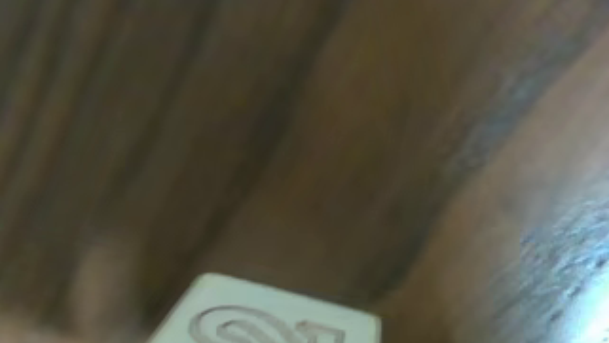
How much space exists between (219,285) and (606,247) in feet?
0.178

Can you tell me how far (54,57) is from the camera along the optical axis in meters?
0.093

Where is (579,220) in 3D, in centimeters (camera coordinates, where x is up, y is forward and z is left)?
(-0.7, 8.7, -3.7)

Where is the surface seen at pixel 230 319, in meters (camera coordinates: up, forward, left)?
(-0.020, 0.082, 0.010)

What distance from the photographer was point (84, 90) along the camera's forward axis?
0.094 m

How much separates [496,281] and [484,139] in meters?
0.021

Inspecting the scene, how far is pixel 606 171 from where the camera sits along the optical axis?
8.5cm

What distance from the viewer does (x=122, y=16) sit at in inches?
3.54

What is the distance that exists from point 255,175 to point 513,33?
4.0 centimetres

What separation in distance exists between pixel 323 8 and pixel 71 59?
0.040 metres

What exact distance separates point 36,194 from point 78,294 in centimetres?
1.9

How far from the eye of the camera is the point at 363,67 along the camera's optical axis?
86mm

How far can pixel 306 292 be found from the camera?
0.316 feet

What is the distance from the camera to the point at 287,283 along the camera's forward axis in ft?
0.316

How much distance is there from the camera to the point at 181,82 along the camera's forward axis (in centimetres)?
9.1

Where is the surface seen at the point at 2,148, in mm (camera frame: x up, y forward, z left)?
(4, 99, 51)

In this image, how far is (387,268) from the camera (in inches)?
3.66
